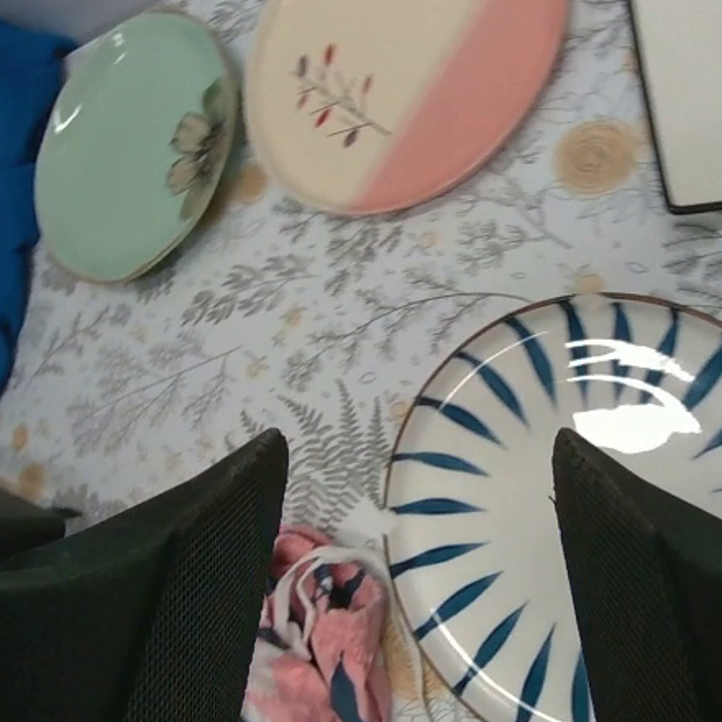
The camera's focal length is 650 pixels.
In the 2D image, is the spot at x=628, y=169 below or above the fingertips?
In the 2D image, the spot at x=628, y=169 is above the fingertips.

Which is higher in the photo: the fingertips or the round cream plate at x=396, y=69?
The round cream plate at x=396, y=69 is higher in the photo.

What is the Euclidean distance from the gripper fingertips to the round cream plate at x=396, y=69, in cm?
I'd put it at 28.9 cm.

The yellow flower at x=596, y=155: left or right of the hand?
Right, no doubt.

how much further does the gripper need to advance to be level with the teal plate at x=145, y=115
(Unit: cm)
About 35.1 cm.

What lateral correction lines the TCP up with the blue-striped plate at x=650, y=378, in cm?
Should be 10.0 cm right.

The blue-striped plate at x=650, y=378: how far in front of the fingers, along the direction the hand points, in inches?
Approx. 3.7 in.

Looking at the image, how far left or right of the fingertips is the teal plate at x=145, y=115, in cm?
Roughly 20.2 cm left.

